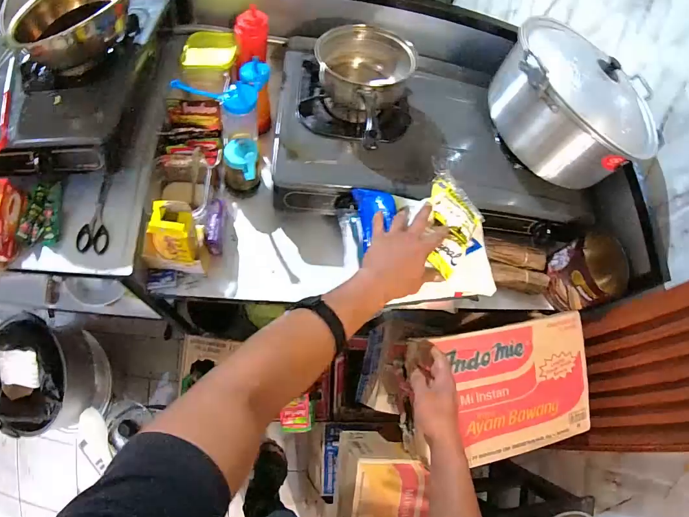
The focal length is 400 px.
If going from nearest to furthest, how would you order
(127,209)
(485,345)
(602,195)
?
(127,209)
(485,345)
(602,195)

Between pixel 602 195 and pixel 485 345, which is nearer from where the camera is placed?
pixel 485 345

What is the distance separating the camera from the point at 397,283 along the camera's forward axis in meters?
0.510

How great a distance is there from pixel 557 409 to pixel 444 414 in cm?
30.0

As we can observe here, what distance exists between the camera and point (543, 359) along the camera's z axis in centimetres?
64.6

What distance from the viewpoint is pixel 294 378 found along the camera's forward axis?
35.6cm

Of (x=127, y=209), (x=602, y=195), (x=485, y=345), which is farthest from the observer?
(x=602, y=195)

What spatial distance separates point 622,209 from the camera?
0.713 metres

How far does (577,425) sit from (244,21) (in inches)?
38.72

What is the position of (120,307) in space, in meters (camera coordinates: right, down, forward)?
(-0.518, 0.109, 0.809)

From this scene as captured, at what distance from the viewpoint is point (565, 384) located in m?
0.637

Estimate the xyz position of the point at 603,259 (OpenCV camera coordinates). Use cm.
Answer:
(57.8, -0.4, 75.0)

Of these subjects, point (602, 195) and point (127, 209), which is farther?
point (602, 195)

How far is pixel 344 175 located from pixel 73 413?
1.070 metres

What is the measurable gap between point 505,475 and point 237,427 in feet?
3.933

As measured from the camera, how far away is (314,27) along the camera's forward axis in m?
0.793

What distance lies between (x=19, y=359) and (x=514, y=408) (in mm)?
1078

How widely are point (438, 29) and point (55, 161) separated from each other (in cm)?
90.1

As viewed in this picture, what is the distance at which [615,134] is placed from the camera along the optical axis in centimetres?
54.7

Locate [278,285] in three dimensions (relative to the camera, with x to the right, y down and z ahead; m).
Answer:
(-0.118, 0.048, 0.702)

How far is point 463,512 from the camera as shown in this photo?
402mm

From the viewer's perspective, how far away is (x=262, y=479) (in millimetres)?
1107
